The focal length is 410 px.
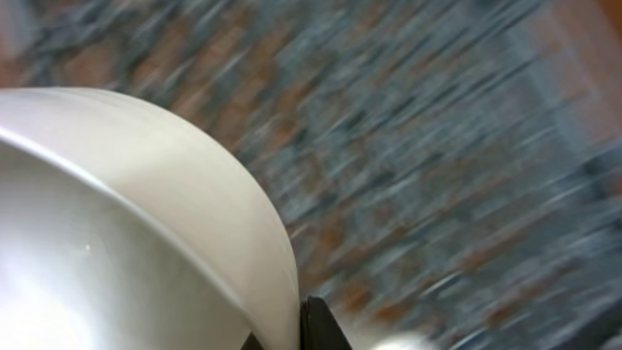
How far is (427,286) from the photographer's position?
1.189 feet

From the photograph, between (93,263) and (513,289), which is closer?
(93,263)

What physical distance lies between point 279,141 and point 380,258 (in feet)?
0.44

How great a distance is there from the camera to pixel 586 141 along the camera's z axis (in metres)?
0.42

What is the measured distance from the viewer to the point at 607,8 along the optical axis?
0.48 m

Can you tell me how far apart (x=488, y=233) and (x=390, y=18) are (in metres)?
0.23

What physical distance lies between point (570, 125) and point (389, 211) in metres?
0.22

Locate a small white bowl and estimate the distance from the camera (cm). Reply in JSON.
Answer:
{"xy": [88, 248], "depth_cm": 13.5}

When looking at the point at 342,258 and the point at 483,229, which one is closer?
the point at 342,258

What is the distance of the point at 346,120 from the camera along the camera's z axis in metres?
0.38

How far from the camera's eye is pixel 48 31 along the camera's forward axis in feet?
1.03

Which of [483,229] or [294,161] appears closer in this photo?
[294,161]

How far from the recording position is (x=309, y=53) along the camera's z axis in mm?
382

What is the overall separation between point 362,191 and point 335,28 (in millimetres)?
162

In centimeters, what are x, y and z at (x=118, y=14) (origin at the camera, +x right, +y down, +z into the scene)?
(-16.4, -13.6, 33.5)

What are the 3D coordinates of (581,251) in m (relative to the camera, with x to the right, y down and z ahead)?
(0.266, 0.076, 0.406)

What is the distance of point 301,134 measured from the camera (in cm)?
36.3

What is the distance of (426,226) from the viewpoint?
14.84 inches
